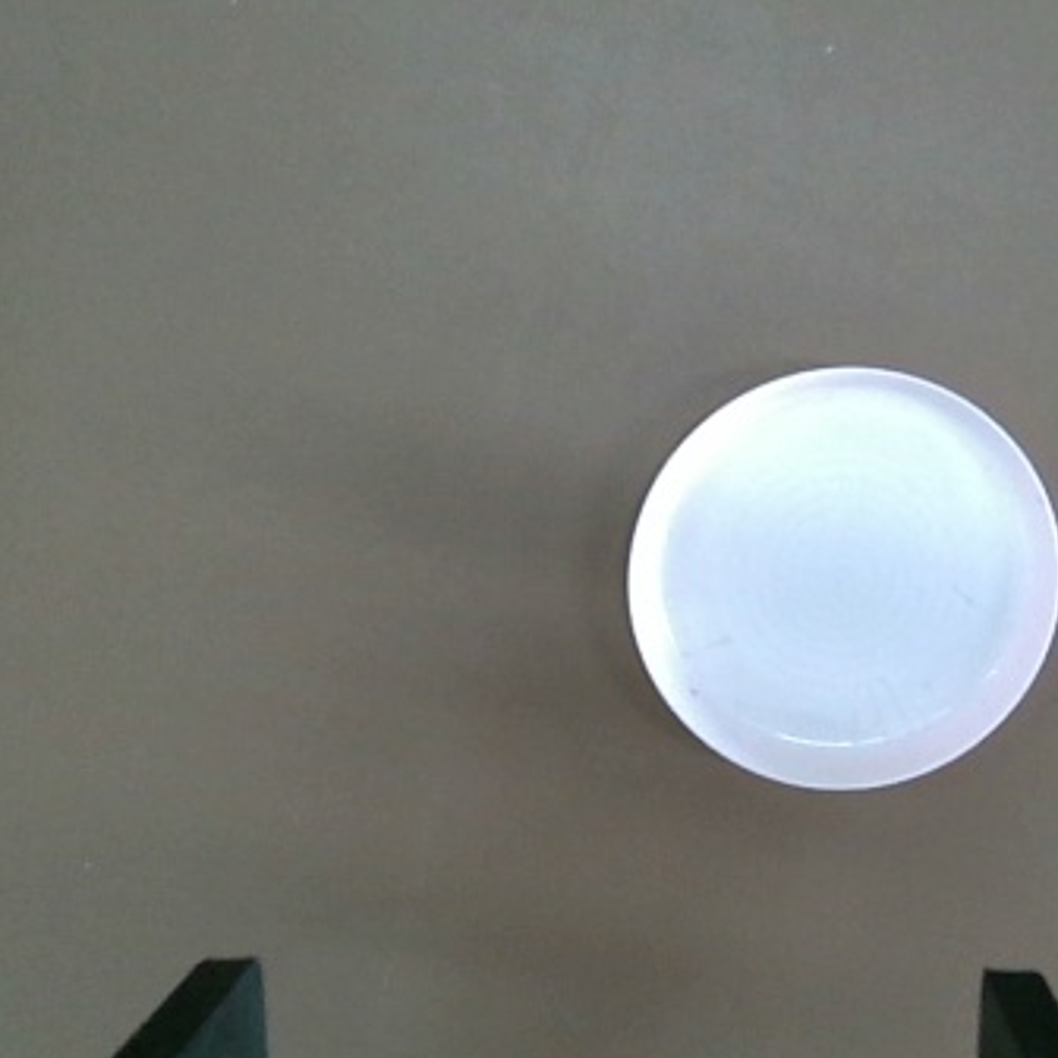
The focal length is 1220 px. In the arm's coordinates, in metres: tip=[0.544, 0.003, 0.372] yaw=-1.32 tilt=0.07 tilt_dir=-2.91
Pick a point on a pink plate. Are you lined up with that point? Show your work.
Pink plate: at (845, 580)
Going straight down, the gripper lands at: (680, 536)
Gap right in the image ≈ 0.072 m
Gap up in the image ≈ -0.022 m
Image right, in the arm's axes = (cos(yaw), sin(yaw)) = (cos(-1.32), sin(-1.32)) = (0.248, -0.969)
Image up, in the arm's axes = (-sin(yaw), cos(yaw)) = (0.969, 0.248)
Move = gap right × image right + gap up × image up = 0.072 × (0.248, -0.969) + (-0.022) × (0.969, 0.248) = (-0.003, -0.075) m
Target = tip + move = (0.544, 0.003) + (-0.003, -0.075) = (0.541, -0.072) m
Length of the move = √((-0.003)² + (-0.075)²) = 0.075 m
Lined up (within 0.02 m)? 0.075 ≥ 0.02, so no
